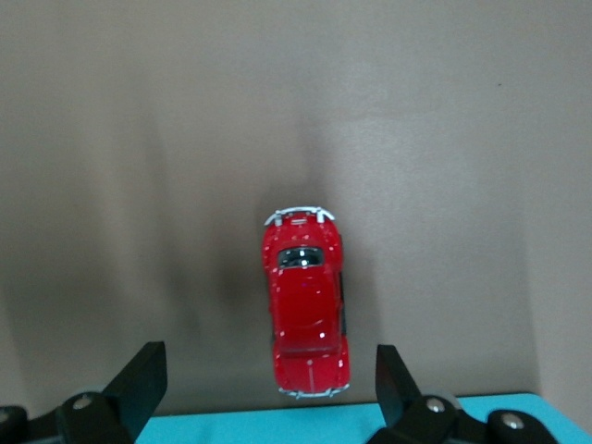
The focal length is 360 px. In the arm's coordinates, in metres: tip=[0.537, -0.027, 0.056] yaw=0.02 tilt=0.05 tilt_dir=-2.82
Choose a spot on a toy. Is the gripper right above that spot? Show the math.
Toy: pixel (306, 305)
Spot straight below the gripper: (280, 327)
Error right in the picture ≈ 0.014 m
Error up in the picture ≈ 0.013 m
Picture right, in the arm's axes = (cos(yaw), sin(yaw)) = (cos(0.02), sin(0.02)) = (1.000, 0.020)
Picture up, in the arm's axes = (-sin(yaw), cos(yaw)) = (-0.020, 1.000)
Move = error right · picture right + error up · picture up = 0.014 · (1.000, 0.020) + 0.013 · (-0.020, 1.000) = (0.014, 0.013) m
Goal = tip + move = (0.537, -0.027) + (0.014, 0.013) = (0.551, -0.014) m
Distance to move = √(0.014² + 0.013²) = 0.019 m
Lined up (within 0.02 m)? 0.019 < 0.02, so yes
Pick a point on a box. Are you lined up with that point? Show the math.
Box: pixel (351, 427)
Spot straight below the gripper: (280, 327)
Error right in the picture ≈ 0.040 m
Error up in the picture ≈ -0.065 m
Picture right, in the arm's axes = (cos(yaw), sin(yaw)) = (cos(0.02), sin(0.02)) = (1.000, 0.020)
Picture up, in the arm's axes = (-sin(yaw), cos(yaw)) = (-0.020, 1.000)
Move = error right · picture right + error up · picture up = 0.040 · (1.000, 0.020) + (-0.065) · (-0.020, 1.000) = (0.041, -0.064) m
Goal = tip + move = (0.537, -0.027) + (0.041, -0.064) = (0.578, -0.091) m
Distance to move = √(0.041² + (-0.064)²) = 0.076 m
Lined up (within 0.02 m)? 0.076 ≥ 0.02, so no
